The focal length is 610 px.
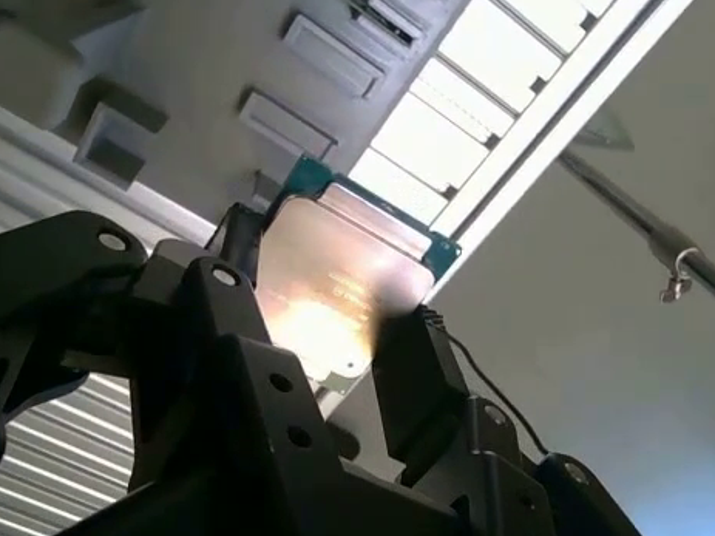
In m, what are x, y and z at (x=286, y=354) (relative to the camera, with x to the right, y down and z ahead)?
(-0.011, 0.013, 0.091)

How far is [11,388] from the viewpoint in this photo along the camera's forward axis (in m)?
0.083

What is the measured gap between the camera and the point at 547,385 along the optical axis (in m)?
1.574

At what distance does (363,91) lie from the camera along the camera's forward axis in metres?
0.349

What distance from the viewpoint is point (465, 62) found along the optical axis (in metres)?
0.361

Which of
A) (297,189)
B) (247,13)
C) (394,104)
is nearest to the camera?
(297,189)

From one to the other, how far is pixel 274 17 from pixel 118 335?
0.276 metres

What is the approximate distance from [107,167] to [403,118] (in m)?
0.173

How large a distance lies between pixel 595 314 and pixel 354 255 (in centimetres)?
145.3

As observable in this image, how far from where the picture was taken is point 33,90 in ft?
0.687

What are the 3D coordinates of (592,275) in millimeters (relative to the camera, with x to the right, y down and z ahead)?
(530, 19, 1425)

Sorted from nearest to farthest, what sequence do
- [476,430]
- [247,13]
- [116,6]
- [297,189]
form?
[476,430] → [297,189] → [116,6] → [247,13]

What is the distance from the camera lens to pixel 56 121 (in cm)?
22.0

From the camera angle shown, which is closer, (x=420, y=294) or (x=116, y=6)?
(x=420, y=294)

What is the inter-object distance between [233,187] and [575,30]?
0.216m

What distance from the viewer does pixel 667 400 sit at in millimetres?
1625

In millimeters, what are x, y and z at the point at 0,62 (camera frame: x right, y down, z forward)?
(-122, -71, 204)

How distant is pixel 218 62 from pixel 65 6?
3.33 inches

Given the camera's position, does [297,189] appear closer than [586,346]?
Yes

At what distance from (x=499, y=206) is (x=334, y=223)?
0.929 ft

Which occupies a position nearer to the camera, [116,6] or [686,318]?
[116,6]

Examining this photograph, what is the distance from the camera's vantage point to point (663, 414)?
1649 millimetres

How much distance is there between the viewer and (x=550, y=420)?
5.368 feet
